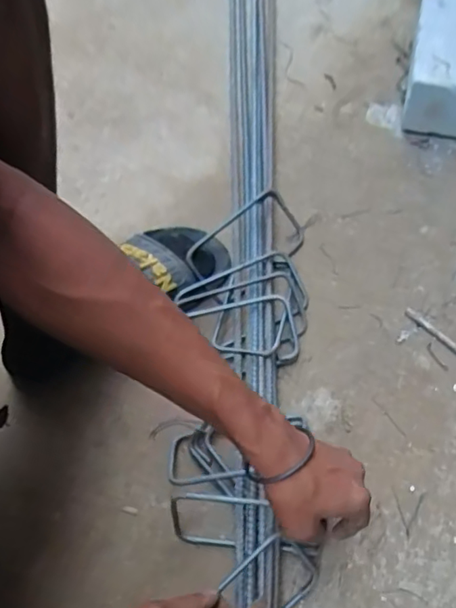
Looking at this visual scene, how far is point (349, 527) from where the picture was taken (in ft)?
1.42

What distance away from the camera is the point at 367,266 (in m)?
0.64

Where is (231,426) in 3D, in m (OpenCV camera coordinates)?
(0.004, 0.089, 0.376)

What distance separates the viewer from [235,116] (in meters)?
0.77

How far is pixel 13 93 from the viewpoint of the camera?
38.7 cm

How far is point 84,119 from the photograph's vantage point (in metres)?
0.80

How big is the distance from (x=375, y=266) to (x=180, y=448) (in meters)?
0.31

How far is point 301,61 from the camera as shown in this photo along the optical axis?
80.8cm

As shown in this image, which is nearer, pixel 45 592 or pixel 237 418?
pixel 237 418

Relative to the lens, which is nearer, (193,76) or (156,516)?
(156,516)

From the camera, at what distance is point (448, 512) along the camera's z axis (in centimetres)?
48.8

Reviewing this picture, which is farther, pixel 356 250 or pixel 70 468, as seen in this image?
pixel 356 250

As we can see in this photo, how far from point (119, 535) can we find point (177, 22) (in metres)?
0.75

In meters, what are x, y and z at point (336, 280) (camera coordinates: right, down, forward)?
(0.133, -0.025, 0.639)

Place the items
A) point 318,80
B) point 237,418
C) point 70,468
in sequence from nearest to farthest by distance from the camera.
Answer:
point 237,418 → point 70,468 → point 318,80

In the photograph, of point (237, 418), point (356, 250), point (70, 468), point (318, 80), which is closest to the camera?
point (237, 418)

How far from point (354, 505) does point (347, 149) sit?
1.645ft

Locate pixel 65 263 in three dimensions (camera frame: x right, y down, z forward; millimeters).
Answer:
(-94, -21, 350)

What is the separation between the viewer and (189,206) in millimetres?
697

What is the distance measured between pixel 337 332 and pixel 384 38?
46.5cm

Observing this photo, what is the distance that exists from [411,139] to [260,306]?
330 millimetres

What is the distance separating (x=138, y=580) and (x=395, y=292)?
42.0 cm

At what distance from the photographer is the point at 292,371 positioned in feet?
1.93
